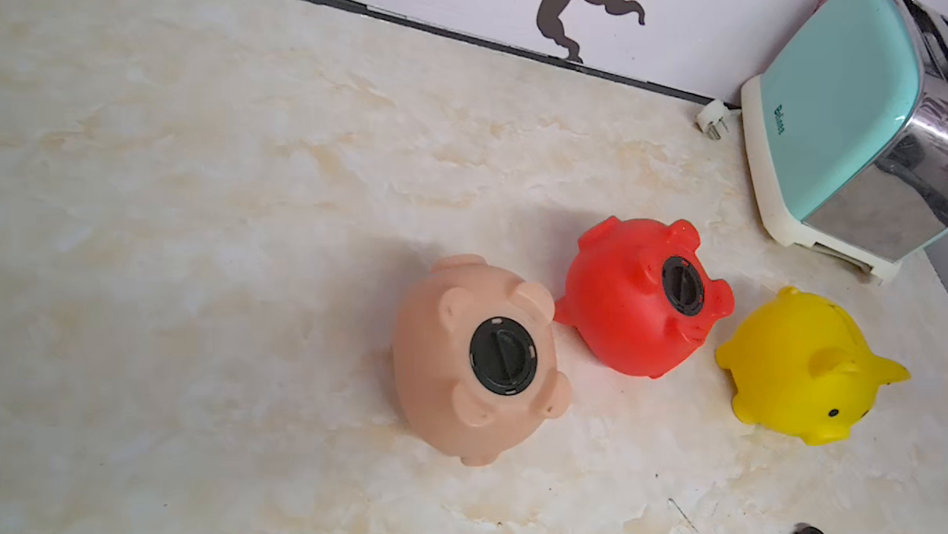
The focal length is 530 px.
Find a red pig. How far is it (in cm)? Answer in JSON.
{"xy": [635, 299], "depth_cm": 36.9}
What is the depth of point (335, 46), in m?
0.50
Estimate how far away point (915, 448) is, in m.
0.54
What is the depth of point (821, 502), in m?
0.47
